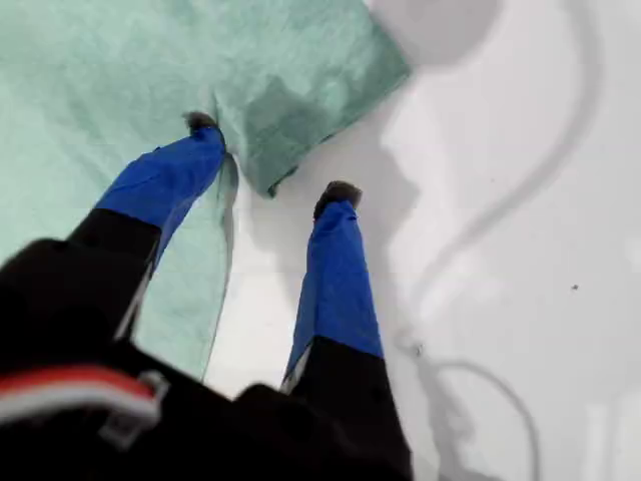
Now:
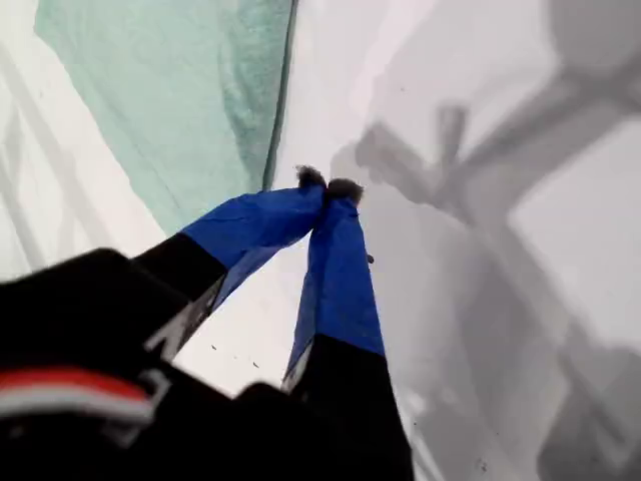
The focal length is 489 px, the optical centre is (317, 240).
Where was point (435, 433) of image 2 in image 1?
out of view
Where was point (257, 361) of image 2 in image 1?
out of view
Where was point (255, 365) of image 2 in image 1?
out of view
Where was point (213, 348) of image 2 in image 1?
out of view
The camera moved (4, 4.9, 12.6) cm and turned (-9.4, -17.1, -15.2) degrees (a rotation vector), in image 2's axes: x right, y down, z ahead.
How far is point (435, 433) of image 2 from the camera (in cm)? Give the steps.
Same point in image 1: out of view, so can't triangulate
Depth ≈ 21.0 cm
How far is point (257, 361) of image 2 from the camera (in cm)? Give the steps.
Same point in image 1: out of view, so can't triangulate
Depth ≈ 29.1 cm
